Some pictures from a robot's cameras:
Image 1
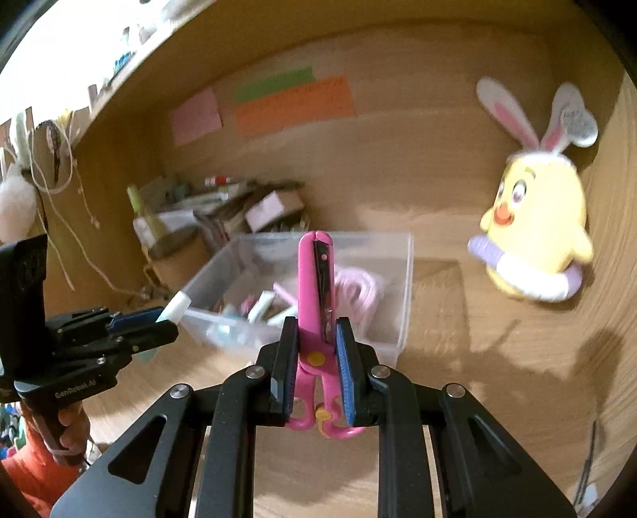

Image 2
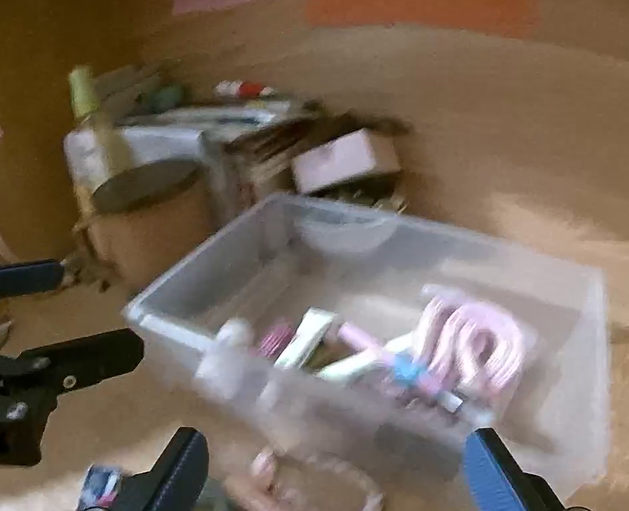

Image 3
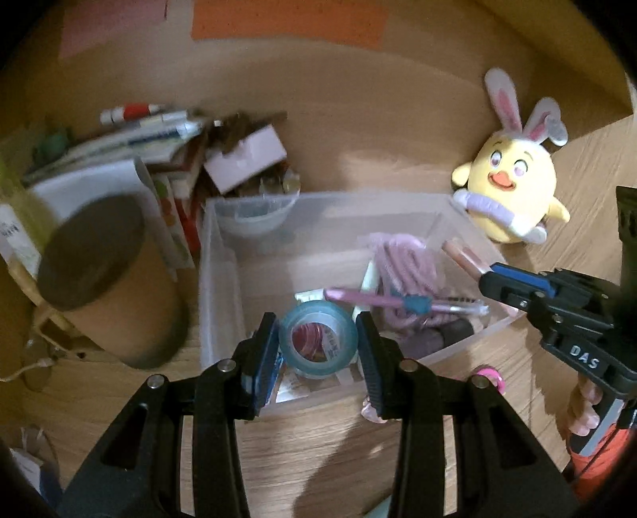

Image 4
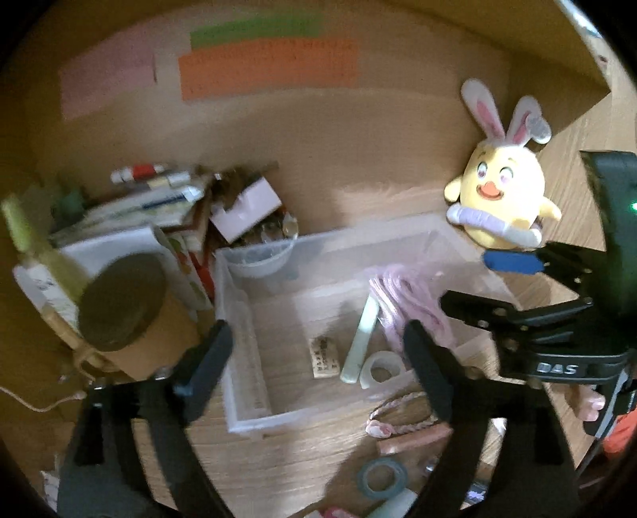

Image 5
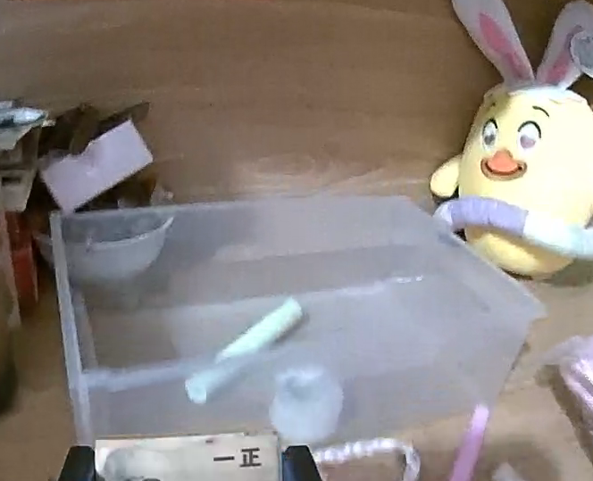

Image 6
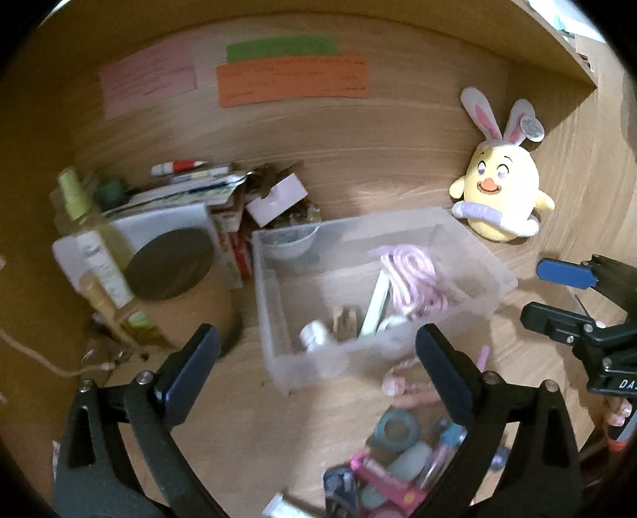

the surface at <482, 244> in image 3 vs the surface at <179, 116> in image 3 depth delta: 0.042 m
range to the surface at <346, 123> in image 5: 0.503 m
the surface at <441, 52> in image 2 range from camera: 0.313 m
